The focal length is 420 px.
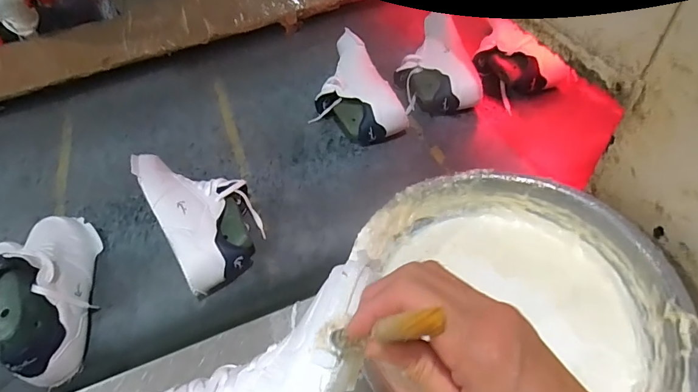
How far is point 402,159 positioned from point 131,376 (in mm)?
507

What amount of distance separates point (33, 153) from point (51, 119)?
0.11m

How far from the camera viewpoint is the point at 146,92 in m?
0.93

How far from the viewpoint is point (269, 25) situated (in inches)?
40.71

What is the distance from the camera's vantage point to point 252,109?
0.87m

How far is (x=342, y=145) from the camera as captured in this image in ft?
2.54

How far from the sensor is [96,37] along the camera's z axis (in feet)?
3.37

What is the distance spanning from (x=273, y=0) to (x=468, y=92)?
0.58 metres

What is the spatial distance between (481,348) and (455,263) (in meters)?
0.36

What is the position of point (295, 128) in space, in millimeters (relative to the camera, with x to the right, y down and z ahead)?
(-106, -133, 820)

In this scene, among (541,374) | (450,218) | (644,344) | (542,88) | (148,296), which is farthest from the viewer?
(542,88)

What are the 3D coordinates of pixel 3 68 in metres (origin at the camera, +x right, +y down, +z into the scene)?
(-0.805, -0.298, 0.973)

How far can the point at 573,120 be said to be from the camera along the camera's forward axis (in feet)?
2.49

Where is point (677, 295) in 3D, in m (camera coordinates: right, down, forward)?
(0.322, 0.098, 0.410)

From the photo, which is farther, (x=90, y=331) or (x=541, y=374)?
(x=90, y=331)

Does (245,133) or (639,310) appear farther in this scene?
(245,133)

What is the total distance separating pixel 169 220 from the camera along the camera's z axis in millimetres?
588

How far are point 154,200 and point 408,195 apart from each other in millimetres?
369

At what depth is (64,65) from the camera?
0.95 meters

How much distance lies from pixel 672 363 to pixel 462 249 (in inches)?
8.95

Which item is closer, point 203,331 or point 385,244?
point 385,244

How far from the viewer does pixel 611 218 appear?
470 millimetres

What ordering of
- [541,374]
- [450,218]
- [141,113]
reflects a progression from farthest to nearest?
[141,113] → [450,218] → [541,374]
